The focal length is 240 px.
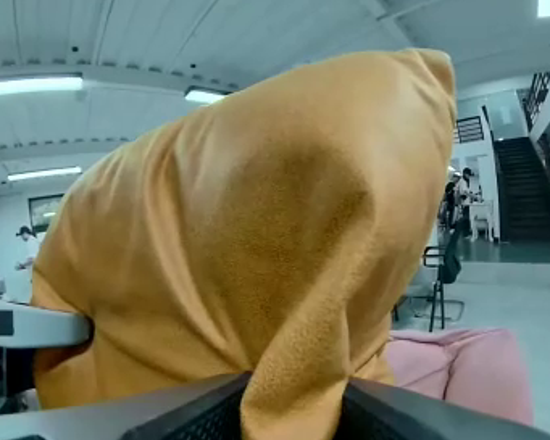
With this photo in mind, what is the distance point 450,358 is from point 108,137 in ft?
14.53

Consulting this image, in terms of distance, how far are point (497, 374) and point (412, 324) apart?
6.696 ft

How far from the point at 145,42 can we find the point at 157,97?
961 mm

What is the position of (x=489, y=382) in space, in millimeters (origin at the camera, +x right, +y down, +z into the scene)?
(330, 242, 241)

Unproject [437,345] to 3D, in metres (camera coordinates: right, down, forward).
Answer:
(0.301, 0.227, 0.355)

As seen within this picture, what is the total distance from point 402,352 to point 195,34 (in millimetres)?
2574

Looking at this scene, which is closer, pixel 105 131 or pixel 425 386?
pixel 425 386

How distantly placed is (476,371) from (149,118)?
3.92m

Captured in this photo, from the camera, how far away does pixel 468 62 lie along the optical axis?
2.25m

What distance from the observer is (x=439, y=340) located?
0.35 metres

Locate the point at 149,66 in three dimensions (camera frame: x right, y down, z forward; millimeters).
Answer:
(-1254, -1547, 2135)

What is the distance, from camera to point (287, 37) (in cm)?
209.2

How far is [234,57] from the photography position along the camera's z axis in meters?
2.28

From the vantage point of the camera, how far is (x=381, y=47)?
2.25 m

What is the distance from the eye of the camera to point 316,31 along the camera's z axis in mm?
2017

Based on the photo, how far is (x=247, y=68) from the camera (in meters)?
2.50

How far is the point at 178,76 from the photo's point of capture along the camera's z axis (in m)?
2.40

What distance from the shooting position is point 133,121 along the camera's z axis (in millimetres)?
3116

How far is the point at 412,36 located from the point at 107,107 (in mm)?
3493
